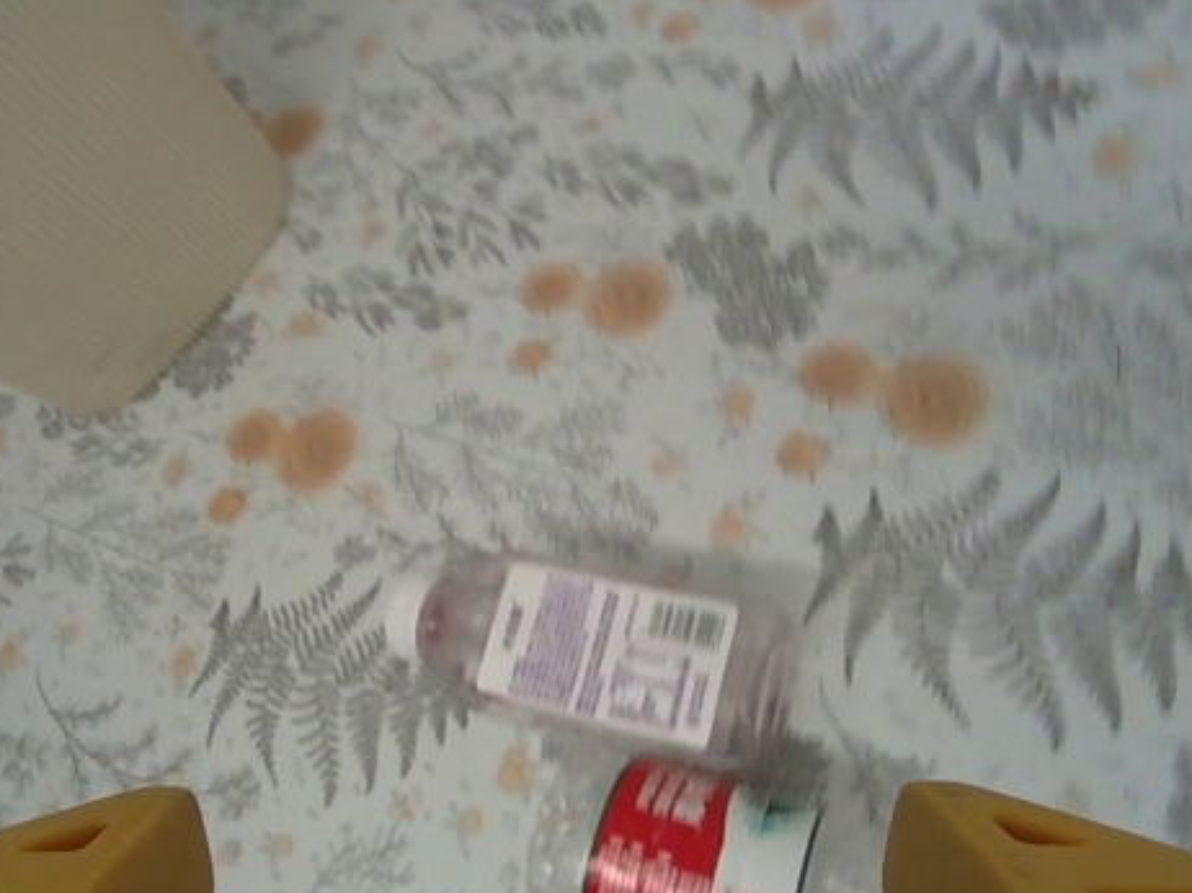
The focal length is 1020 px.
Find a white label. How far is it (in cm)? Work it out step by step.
Pixel: (628, 656)
Endpoints: (494, 625), (720, 677)
Apparent span = sqrt((720 - 494)**2 + (677 - 625)**2) = 232 px
Real span ~ 8.9 cm
Depth = focal length * real span / apparent span = 1020 * 8.9 / 232 = 39.1 cm
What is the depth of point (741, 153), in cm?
48.9
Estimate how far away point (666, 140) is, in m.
0.51
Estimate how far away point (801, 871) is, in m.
0.31
